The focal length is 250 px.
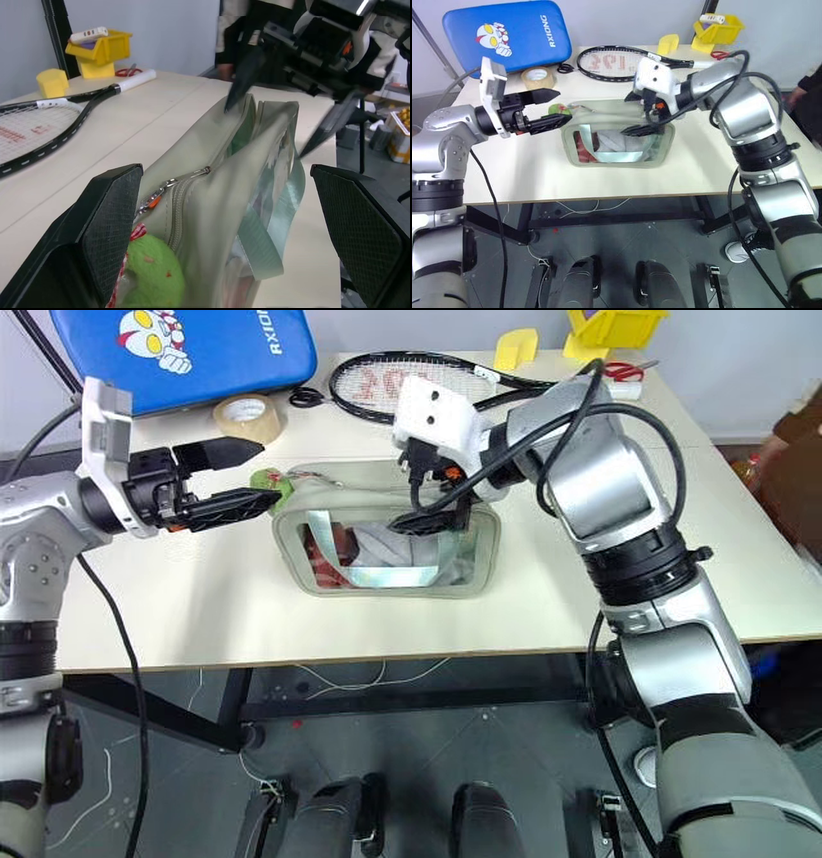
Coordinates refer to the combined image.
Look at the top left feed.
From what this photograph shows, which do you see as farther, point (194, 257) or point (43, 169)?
point (43, 169)

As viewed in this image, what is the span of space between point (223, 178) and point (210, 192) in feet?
0.040

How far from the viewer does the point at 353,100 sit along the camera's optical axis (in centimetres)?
18.8

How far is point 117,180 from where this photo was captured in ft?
0.257

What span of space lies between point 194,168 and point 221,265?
2.71 inches

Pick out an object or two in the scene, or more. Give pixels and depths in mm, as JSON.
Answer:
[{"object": "green plush keychain", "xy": [150, 275], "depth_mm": 121}]

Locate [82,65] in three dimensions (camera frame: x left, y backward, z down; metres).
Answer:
(0.370, -0.752, -0.276)

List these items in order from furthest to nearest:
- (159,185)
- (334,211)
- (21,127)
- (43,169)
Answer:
(21,127)
(43,169)
(159,185)
(334,211)

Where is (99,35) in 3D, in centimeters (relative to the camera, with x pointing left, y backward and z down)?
(30.8, -72.8, -35.6)

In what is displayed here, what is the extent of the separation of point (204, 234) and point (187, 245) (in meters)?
0.012

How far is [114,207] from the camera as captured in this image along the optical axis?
75 millimetres

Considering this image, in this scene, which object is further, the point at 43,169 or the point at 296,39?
the point at 43,169

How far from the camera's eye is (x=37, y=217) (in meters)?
0.321

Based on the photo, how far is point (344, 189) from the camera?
3.13 inches

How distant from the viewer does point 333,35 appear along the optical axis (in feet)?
0.618

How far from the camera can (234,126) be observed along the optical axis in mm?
208

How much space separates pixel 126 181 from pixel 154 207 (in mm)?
60

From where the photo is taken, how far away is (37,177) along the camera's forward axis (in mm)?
385
